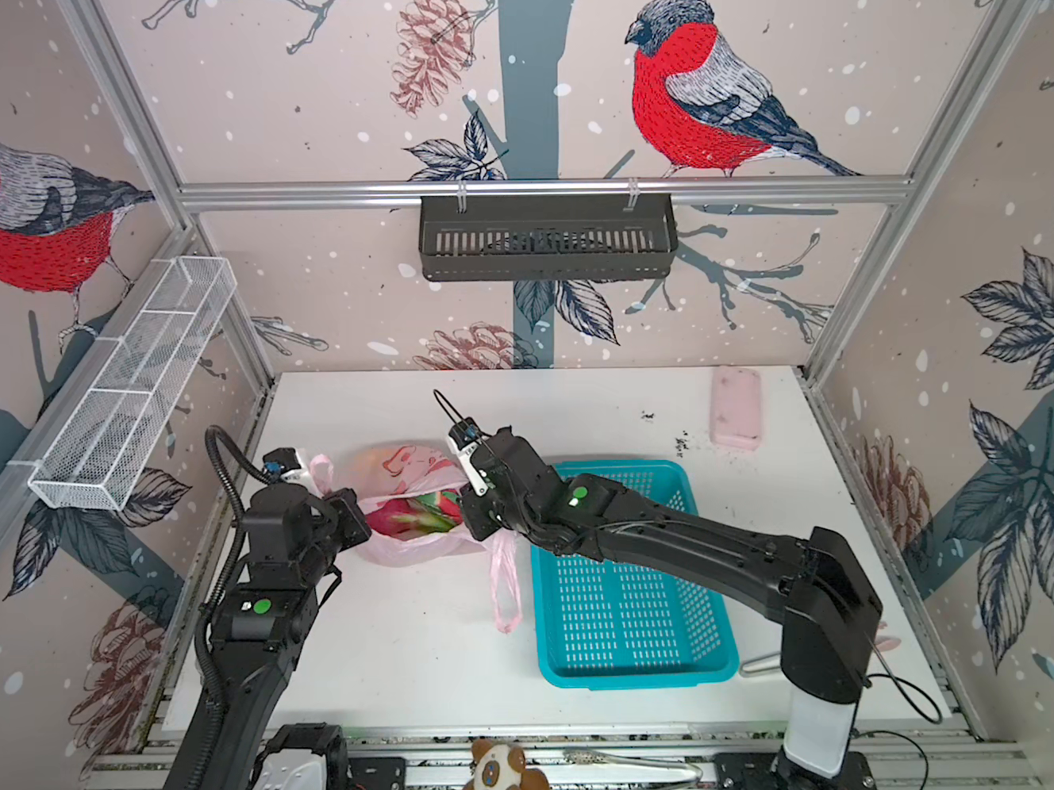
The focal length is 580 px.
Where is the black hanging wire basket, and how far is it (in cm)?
(461, 241), 97.3 cm
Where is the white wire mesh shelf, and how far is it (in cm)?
(94, 463), 71.1 cm
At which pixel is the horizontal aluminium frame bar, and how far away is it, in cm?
(188, 193), 95.7 cm
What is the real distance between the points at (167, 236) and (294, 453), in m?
0.539
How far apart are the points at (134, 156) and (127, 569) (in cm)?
62.9
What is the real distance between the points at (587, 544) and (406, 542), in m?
0.304
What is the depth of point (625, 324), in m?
1.226
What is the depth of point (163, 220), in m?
0.967
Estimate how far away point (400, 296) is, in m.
1.142
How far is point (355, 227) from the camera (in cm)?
104.4
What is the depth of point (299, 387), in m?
1.271
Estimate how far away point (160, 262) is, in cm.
91.9
